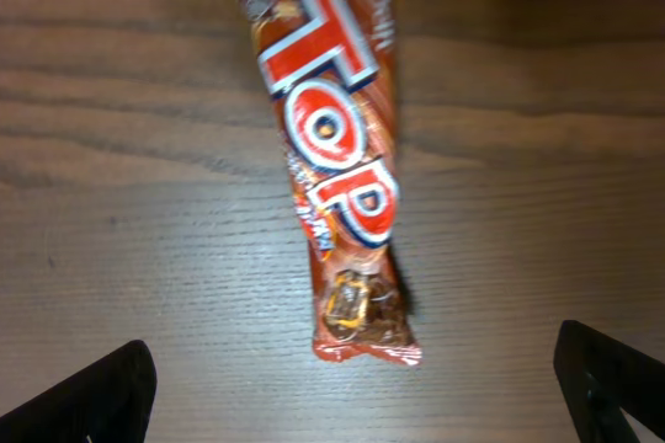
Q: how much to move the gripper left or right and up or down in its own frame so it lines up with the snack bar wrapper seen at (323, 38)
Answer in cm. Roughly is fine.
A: The gripper should go 1 cm to the left and 7 cm up.
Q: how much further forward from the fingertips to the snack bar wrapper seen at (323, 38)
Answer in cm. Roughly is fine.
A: It's 6 cm.
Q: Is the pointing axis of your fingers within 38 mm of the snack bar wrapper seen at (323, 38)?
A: no
